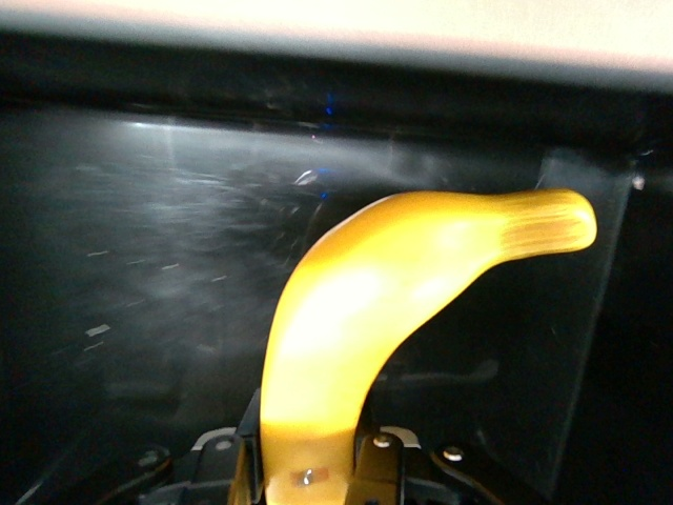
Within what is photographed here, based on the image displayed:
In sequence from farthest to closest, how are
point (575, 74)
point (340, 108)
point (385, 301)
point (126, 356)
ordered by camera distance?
1. point (126, 356)
2. point (340, 108)
3. point (575, 74)
4. point (385, 301)

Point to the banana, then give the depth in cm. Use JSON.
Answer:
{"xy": [368, 306], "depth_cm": 11.1}

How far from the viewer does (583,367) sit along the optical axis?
0.203 meters

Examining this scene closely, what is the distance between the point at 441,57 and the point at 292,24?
0.163 feet

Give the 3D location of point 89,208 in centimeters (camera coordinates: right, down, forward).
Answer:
(-11.1, -2.1, 17.9)

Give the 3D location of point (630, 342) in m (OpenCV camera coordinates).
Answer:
(0.130, 0.038, 0.181)

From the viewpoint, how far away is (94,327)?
19.4 centimetres

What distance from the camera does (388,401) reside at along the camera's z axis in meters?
0.208

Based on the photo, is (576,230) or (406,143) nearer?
(576,230)

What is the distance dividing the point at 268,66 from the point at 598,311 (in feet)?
0.605

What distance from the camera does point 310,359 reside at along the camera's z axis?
11.4cm

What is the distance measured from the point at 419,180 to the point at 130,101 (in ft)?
0.408

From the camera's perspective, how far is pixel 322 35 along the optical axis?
0.435 ft

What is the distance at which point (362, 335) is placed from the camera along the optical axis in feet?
0.372

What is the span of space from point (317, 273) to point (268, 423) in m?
0.046

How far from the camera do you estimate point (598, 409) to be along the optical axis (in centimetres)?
19.8

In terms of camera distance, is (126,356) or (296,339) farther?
(126,356)

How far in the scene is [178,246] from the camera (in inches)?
7.25
